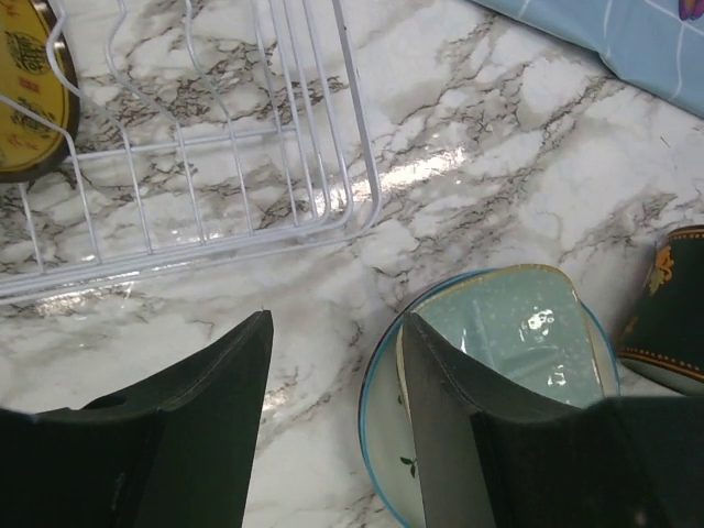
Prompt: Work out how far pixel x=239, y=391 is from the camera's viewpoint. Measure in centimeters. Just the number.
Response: 10.4

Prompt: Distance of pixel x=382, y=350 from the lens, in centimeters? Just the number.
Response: 28.4

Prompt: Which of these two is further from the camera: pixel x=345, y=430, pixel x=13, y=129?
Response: pixel x=345, y=430

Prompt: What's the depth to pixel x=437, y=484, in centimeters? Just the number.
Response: 8.6

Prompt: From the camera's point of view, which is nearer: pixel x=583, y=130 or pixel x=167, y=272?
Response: pixel x=167, y=272

